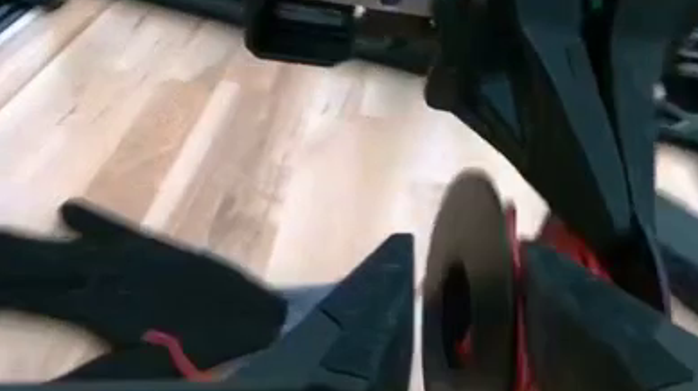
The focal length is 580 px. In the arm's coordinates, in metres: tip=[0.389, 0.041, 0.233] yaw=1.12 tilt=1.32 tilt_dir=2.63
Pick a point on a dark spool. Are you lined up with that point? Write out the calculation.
Dark spool: pixel (469, 321)
Spot straight below the gripper: (426, 361)
Error right in the picture ≈ 0.006 m
Error up in the picture ≈ 0.001 m
Picture right, in the arm's axes = (cos(yaw), sin(yaw)) = (cos(1.12), sin(1.12)) = (0.436, 0.900)
Picture up, in the arm's axes = (-sin(yaw), cos(yaw)) = (-0.900, 0.436)
Move = error right × picture right + error up × picture up = 0.006 × (0.436, 0.900) + 0.001 × (-0.900, 0.436) = (0.002, 0.006) m
Goal = tip + move = (0.389, 0.041) + (0.002, 0.006) = (0.391, 0.047) m
Distance to move = √(0.002² + 0.006²) = 0.006 m
Lined up (within 0.02 m)? 0.006 < 0.02, so yes
